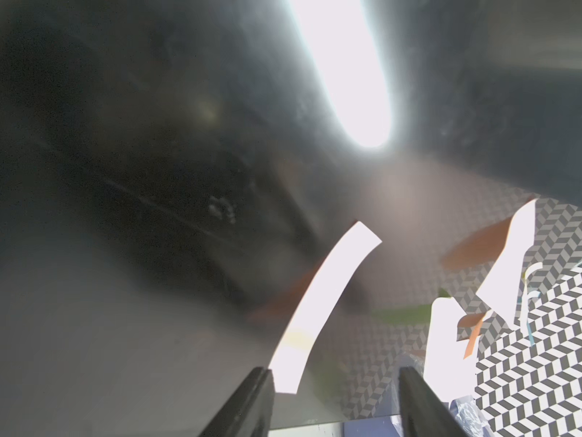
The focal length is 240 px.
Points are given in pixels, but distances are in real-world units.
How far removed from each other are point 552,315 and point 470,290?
0.622m

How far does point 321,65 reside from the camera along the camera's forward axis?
65 mm

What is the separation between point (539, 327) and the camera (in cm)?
52.9

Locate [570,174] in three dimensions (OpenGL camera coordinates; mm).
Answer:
(206, 32, -159)

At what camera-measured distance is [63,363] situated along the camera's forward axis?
0.079m

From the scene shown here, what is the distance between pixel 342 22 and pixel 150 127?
0.170 feet

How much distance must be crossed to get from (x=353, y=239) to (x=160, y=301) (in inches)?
2.87

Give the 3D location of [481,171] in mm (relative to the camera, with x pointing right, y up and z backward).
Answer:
(97, 22, -115)

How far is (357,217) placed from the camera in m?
0.097

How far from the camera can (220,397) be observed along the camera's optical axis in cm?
12.0

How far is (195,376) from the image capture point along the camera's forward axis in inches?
4.16

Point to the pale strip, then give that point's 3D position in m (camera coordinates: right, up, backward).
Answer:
(323, 294), at (0.016, -0.034, -0.113)

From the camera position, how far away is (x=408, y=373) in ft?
0.238

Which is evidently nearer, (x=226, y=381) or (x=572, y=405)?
(x=226, y=381)

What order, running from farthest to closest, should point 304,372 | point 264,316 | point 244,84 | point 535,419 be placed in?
point 535,419
point 304,372
point 264,316
point 244,84

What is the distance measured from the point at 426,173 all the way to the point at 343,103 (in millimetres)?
53

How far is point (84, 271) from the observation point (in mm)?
69

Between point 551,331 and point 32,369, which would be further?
point 551,331
